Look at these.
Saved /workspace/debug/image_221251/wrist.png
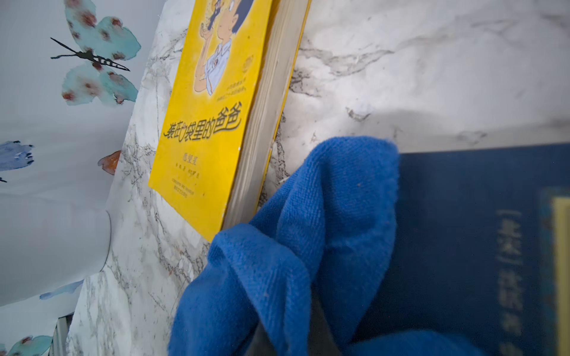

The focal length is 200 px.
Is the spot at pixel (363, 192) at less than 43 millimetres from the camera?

No.

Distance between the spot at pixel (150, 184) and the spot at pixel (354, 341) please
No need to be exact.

About 217 millimetres, straight-line.

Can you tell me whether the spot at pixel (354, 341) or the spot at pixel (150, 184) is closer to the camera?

The spot at pixel (354, 341) sits closer.

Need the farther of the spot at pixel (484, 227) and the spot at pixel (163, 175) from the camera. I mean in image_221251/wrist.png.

Farther: the spot at pixel (163, 175)

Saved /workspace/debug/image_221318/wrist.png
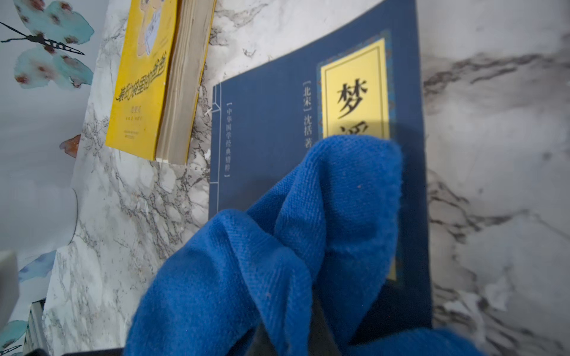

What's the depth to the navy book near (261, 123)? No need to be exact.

The navy book near (261, 123) sits about 128 millimetres away.

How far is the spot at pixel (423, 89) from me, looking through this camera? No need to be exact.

Close to 91 millimetres.

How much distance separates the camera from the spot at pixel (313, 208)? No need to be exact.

The spot at pixel (313, 208) sits about 84 millimetres away.

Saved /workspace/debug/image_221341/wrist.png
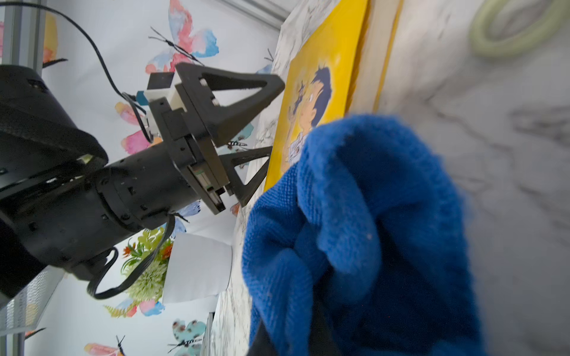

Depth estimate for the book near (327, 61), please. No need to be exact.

The book near (327, 61) sits about 157 millimetres away.

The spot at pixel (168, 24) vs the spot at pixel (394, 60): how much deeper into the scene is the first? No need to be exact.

It's 283 millimetres deeper.

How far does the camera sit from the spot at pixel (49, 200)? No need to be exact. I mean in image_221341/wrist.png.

The depth is 112 millimetres.

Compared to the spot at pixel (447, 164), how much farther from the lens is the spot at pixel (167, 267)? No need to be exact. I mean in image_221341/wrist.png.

280 millimetres farther.

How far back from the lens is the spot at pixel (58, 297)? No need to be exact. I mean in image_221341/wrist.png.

Roughly 451 millimetres from the viewpoint.

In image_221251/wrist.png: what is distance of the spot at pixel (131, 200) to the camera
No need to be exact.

It's about 272 millimetres away.

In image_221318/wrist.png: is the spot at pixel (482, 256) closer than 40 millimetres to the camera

No.

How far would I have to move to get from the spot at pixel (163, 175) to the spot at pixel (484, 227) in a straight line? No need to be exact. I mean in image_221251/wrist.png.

approx 222 millimetres

